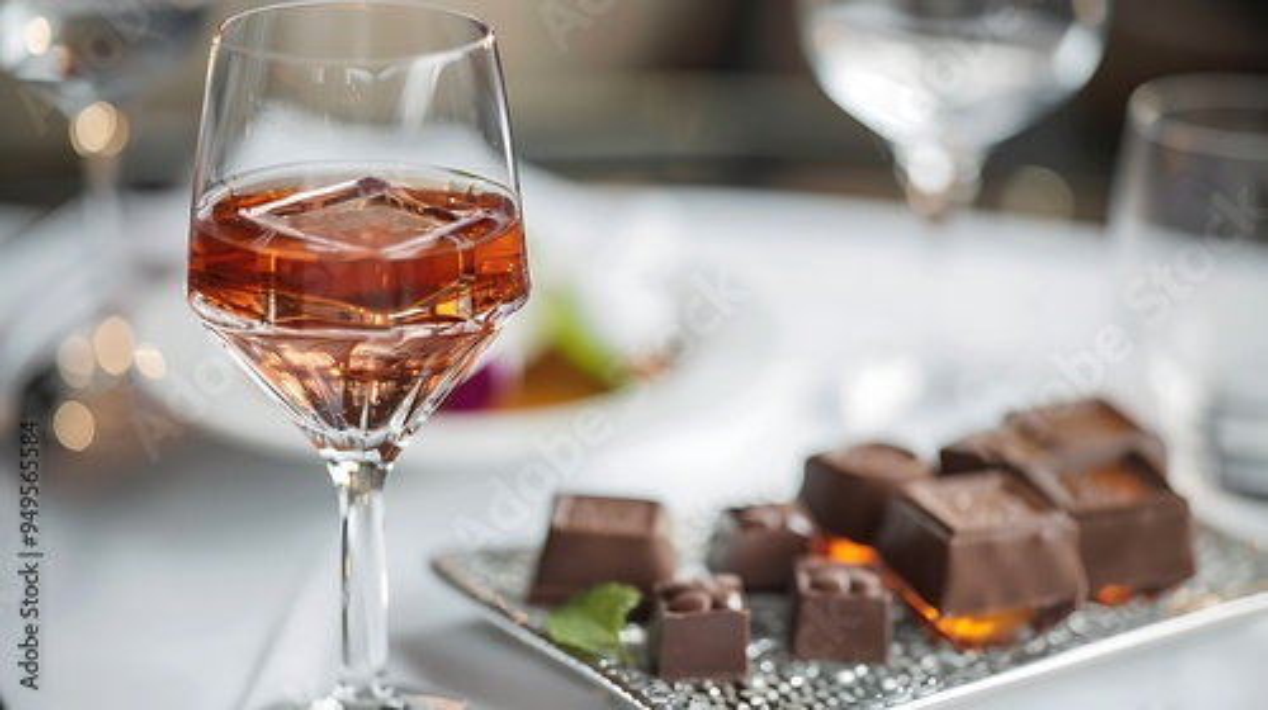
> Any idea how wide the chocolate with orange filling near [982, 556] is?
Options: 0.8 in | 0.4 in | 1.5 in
1.5 in
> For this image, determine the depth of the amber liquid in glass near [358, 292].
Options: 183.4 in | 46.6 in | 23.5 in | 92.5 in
23.5 in
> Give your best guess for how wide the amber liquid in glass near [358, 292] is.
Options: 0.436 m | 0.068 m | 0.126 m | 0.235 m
0.068 m
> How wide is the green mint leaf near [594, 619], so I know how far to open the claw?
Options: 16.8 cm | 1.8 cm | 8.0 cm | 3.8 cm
1.8 cm
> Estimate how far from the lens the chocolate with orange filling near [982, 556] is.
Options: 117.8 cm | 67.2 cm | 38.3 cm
67.2 cm
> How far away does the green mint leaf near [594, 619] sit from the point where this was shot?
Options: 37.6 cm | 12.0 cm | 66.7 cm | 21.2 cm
66.7 cm
